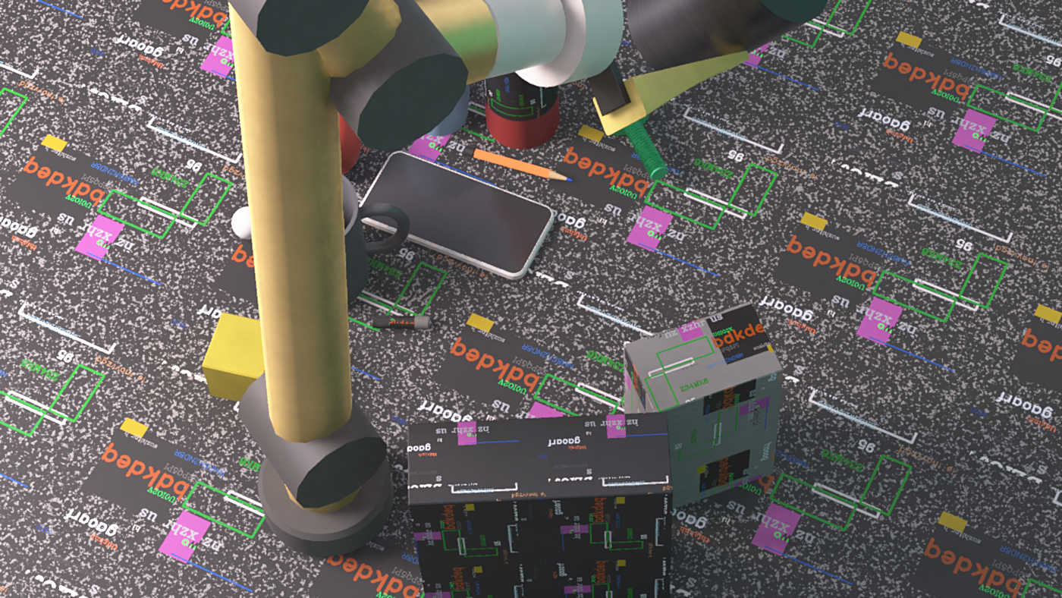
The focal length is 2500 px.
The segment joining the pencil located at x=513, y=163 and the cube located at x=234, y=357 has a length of 1.0 ft.
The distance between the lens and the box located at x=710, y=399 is 5.7 ft.
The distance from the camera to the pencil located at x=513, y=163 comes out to 6.6 ft.
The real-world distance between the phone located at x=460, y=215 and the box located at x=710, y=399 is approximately 1.1 ft.
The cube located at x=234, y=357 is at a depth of 6.2 ft.
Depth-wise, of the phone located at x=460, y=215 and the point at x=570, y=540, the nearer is the point at x=570, y=540.
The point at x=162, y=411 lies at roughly 6.3 ft from the camera.
